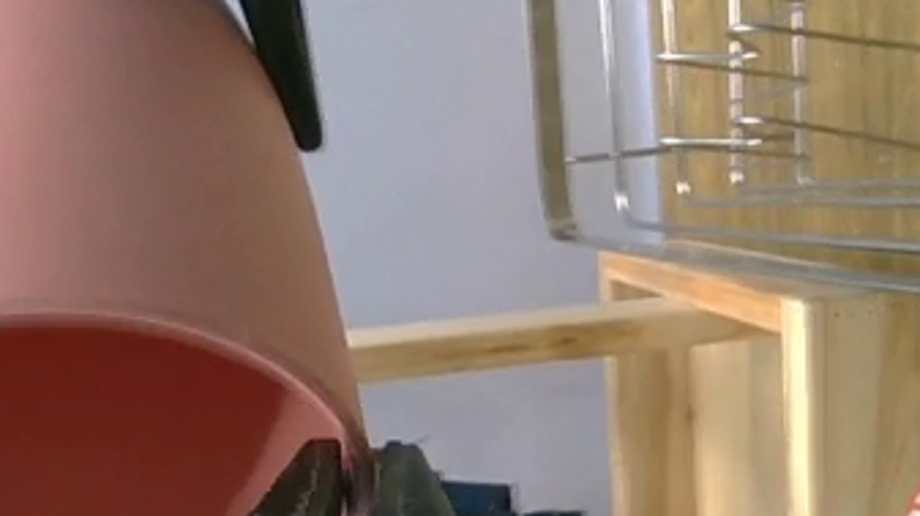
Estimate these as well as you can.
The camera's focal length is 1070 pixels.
how far forward along the tool axis is the pink cup relative to the finger tips
Measure in cm. A rough figure will do. Return JSON. Answer: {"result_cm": 3}
how much to nudge the hand left or right for the pink cup
Measure in cm. A rough figure will do. Return JSON. Count left as positive. Answer: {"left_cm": 5}
